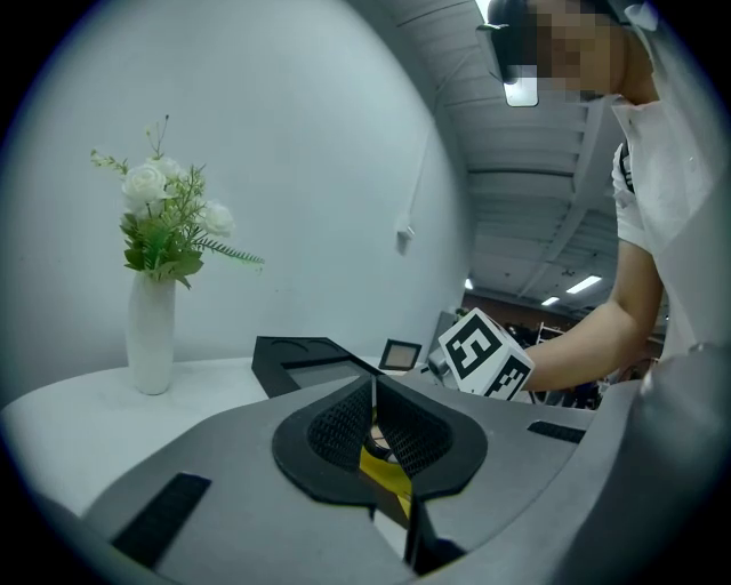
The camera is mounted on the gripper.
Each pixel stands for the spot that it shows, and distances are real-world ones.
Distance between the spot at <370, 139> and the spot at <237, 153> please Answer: 46.3 centimetres.
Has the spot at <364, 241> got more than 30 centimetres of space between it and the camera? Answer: Yes.
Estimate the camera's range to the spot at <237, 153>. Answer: 25.5 centimetres.
